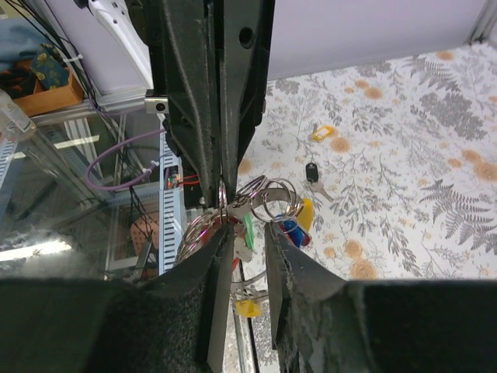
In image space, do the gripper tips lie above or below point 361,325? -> above
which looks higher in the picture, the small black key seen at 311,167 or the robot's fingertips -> the small black key seen at 311,167
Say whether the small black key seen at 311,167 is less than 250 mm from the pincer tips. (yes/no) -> no
